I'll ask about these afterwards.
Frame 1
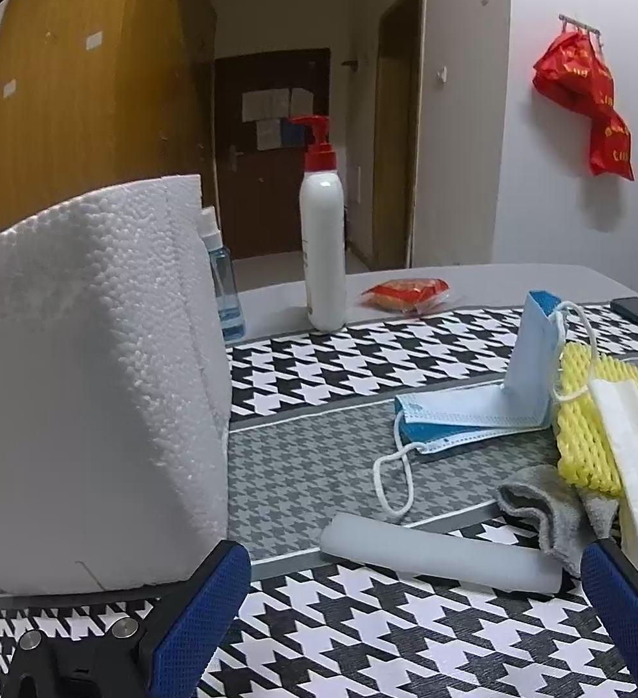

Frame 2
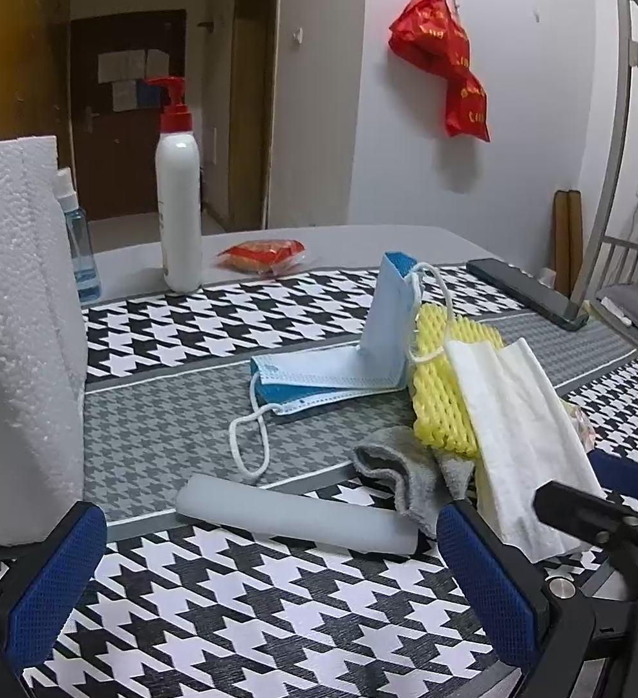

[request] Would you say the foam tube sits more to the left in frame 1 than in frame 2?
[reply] no
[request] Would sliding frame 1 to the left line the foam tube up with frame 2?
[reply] yes
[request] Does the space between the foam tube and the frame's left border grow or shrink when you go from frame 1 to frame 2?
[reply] shrink
